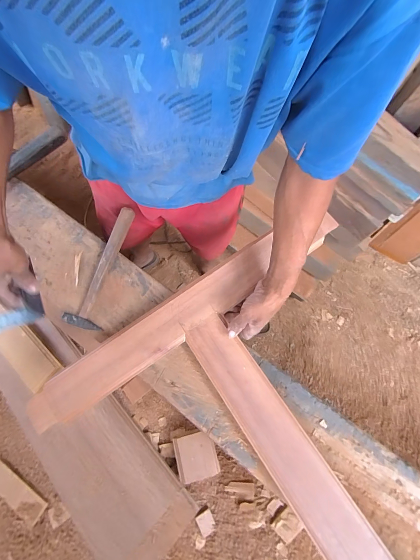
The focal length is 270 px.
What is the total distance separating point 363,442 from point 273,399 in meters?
0.183

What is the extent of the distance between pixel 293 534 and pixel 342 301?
0.891 m

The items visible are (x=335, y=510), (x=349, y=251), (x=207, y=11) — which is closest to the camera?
(x=207, y=11)

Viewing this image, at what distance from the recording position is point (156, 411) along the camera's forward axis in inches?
26.45

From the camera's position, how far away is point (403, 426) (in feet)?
3.604

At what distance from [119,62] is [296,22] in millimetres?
137

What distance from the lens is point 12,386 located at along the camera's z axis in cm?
69.0

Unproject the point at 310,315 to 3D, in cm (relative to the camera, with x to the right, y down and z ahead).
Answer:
(44.2, 15.3, 124.0)

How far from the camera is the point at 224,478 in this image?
0.639 m

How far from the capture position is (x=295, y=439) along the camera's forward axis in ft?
1.576

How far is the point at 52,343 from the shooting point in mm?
720

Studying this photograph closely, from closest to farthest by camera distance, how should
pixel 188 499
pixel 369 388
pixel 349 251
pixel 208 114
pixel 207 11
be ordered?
pixel 207 11
pixel 208 114
pixel 188 499
pixel 349 251
pixel 369 388

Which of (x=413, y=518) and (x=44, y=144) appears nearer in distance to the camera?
(x=413, y=518)

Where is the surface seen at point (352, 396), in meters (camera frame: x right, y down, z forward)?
(0.557, 0.458, 1.129)

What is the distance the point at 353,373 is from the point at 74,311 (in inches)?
44.24

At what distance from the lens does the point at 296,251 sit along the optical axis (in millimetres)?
445

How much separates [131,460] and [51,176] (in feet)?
4.714

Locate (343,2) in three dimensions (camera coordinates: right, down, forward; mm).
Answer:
(88, -186, 176)

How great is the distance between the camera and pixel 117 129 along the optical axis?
28.9cm

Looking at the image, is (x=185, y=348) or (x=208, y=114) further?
(x=185, y=348)

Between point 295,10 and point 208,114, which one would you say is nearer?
point 295,10

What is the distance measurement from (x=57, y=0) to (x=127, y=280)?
1.537ft

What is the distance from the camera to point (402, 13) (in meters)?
0.179
